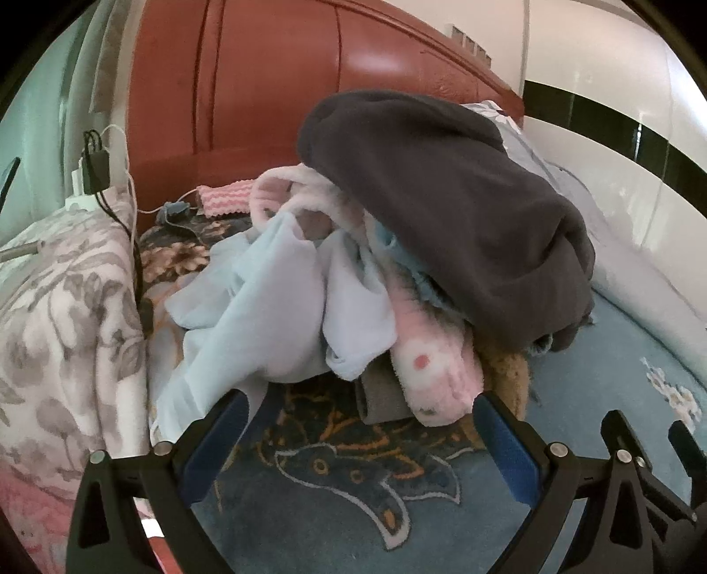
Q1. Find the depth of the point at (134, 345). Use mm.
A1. 136 mm.

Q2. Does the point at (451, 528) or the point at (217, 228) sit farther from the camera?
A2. The point at (217, 228).

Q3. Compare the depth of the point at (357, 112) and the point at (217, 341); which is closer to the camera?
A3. The point at (217, 341).

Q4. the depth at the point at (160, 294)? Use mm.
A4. 216 mm.

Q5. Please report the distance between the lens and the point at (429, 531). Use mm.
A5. 104 mm.

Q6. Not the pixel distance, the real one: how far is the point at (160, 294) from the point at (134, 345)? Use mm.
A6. 100 mm.

